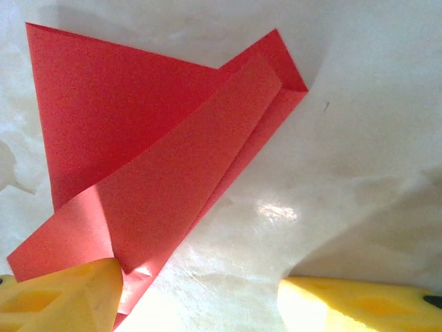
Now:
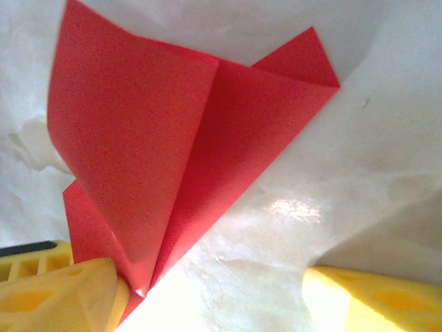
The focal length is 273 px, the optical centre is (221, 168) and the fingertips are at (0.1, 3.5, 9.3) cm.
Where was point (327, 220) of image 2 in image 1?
[297, 229]
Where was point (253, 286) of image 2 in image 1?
[229, 300]
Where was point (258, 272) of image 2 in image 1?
[233, 286]
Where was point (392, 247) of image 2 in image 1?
[365, 254]
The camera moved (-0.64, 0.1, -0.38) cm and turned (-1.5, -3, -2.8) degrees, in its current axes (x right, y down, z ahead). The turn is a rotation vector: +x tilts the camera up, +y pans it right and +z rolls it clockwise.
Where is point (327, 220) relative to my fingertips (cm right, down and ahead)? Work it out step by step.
In image 1: (297, 229)
Lens distortion: small
Without the rotation = (297, 229) rotated by (1.5, 3, 2.8) degrees = (309, 226)
Disparity in x = 309 - 327 = -18 px
Pixels from centre = 309 - 221 = 88 px
Depth = (focal length · move right - pixels from centre · move ahead) / disparity = (273 · (-0.64) - 88 · (-0.38)) / (-18) = (-174.72 - (-33.44)) / (-18) = -141.28 / (-18) = 7.8 cm
Right of the camera = (x - centre x) · depth / focal length = (327 - 221) · 7.8 / 273 = 3.0 cm
Down from the camera = (y - centre y) · depth / focal length = (220 - 168) · 7.8 / 273 = 1.5 cm
From the fingertips = (right, down, depth) - fingertips = (3.0, 1.5, 7.8) - (0.1, 3.5, 9.3) = (2.9, -2.0, -1.5) cm
If I closed now, would that point be between the fingertips? no
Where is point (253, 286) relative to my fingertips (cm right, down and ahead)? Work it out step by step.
In image 1: (229, 300)
Lens distortion: small
Without the rotation = (229, 300) rotated by (1.5, 3, 2.8) degrees = (237, 292)
Disparity in x = 237 - 253 = -16 px
Pixels from centre = 237 - 221 = 16 px
Depth = (focal length · move right - pixels from centre · move ahead) / disparity = (273 · (-0.64) - 16 · (-0.38)) / (-16) = (-174.72 - (-6.08)) / (-16) = -168.64 / (-16) = 10.5 cm
Right of the camera = (x - centre x) · depth / focal length = (253 - 221) · 10.5 / 273 = 1.2 cm
Down from the camera = (y - centre y) · depth / focal length = (286 - 168) · 10.5 / 273 = 4.5 cm
From the fingertips = (right, down, depth) - fingertips = (1.2, 4.5, 10.5) - (0.1, 3.5, 9.3) = (1.1, 1.0, 1.2) cm
If I closed now, would that point be between the fingertips? maybe
